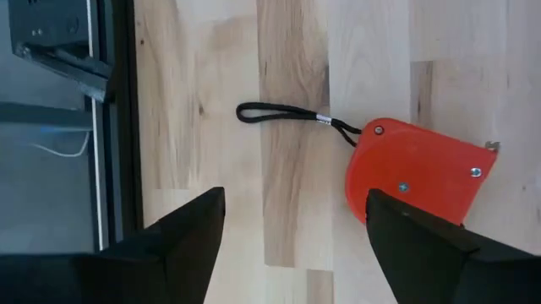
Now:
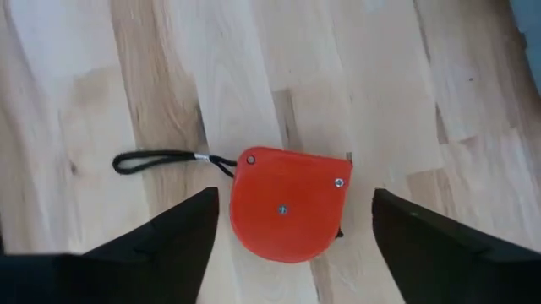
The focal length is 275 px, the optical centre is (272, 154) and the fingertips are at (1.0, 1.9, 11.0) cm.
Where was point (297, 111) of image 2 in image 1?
[437, 87]
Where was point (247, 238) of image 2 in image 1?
[358, 207]
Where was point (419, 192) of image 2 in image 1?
out of view
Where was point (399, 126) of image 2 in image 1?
out of view
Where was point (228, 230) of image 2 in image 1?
[335, 195]
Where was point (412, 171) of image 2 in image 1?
out of view
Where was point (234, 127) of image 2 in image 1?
[361, 93]
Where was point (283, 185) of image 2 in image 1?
[412, 163]
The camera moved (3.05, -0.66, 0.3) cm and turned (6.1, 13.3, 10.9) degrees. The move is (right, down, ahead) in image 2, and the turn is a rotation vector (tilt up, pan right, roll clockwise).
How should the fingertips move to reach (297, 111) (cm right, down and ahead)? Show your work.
Same point in image 1: (437, 87)
Lens distortion: small
Without the rotation = (437, 87) rotated by (-6.1, -13.3, -10.9) degrees = (347, 101)
Disparity in x = 347 - 297 = 50 px
Pixels from centre = 347 - 272 = 75 px
Depth = (focal length * move right - pixels from centre * move ahead) / disparity = (275 * 3.05 - 75 * 0.3) / 50 = (838.75 - 22.5) / 50 = 816.25 / 50 = 16.3 cm
Right of the camera = (x - centre x) * depth / focal length = (297 - 272) * 16.3 / 275 = 1.5 cm
Down from the camera = (y - centre y) * depth / focal length = (111 - 154) * 16.3 / 275 = -2.5 cm
Offset = (right, down, depth) - fingertips = (1.5, -2.5, 16.3) - (1.0, 1.9, 11.0) = (0.5, -4.4, 5.3) cm
Between the fingers? no
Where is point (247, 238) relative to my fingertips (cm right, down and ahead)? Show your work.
Same point in image 1: (358, 207)
Lens distortion: small
Without the rotation = (358, 207) rotated by (-6.1, -13.3, -10.9) degrees = (304, 224)
Disparity in x = 304 - 247 = 57 px
Pixels from centre = 304 - 272 = 32 px
Depth = (focal length * move right - pixels from centre * move ahead) / disparity = (275 * 3.05 - 32 * 0.3) / 57 = (838.75 - 9.6) / 57 = 829.15 / 57 = 14.5 cm
Right of the camera = (x - centre x) * depth / focal length = (247 - 272) * 14.5 / 275 = -1.3 cm
Down from the camera = (y - centre y) * depth / focal length = (238 - 154) * 14.5 / 275 = 4.4 cm
Offset = (right, down, depth) - fingertips = (-1.3, 4.4, 14.5) - (1.0, 1.9, 11.0) = (-2.3, 2.5, 3.5) cm
Between the fingers? no
